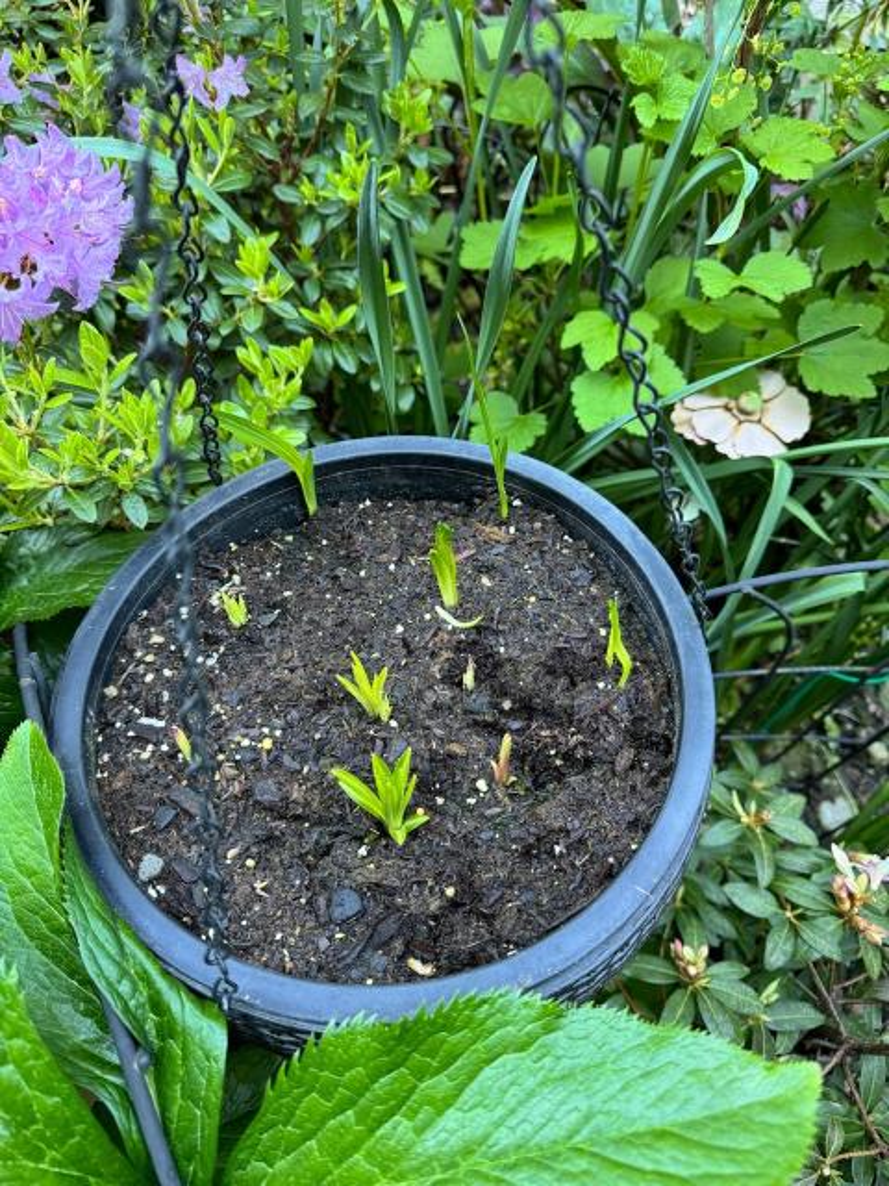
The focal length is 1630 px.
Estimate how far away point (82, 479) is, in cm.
85.7
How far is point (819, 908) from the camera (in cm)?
93.0
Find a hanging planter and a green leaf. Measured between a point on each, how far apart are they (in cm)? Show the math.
Hanging planter: pixel (291, 721), depth ≈ 83.3 cm
Green leaf: pixel (528, 1105), depth ≈ 69.1 cm
Difference in the image plane ≈ 18.9 cm
Depth difference = 83.3 − 69.1 = 14.2 cm
Total distance = √(difference in the image plane² + depth difference²) = √(18.9² + 14.2²) = 23.6 cm
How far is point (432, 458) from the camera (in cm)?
90.6
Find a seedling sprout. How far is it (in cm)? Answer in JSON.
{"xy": [386, 794], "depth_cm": 76.1}
